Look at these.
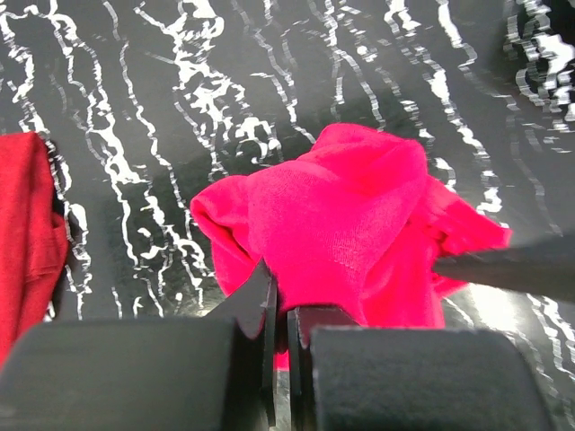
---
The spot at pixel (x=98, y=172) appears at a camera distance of 332 millimetres.
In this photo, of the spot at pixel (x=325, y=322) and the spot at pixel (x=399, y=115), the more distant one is the spot at pixel (x=399, y=115).
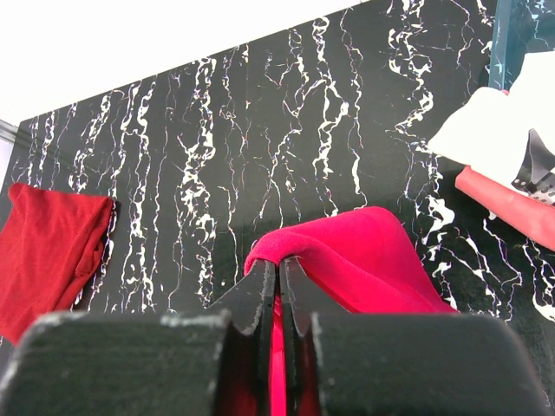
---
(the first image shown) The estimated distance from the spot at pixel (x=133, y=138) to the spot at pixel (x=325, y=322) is 319 millimetres.
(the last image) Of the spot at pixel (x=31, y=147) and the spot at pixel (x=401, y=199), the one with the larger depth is the spot at pixel (x=31, y=147).
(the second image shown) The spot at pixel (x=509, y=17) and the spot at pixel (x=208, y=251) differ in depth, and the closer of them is the spot at pixel (x=509, y=17).
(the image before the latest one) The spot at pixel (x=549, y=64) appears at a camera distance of 348 millimetres.
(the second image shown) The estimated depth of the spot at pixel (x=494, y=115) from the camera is 295 millimetres.
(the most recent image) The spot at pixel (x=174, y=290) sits 483 millimetres from the camera.
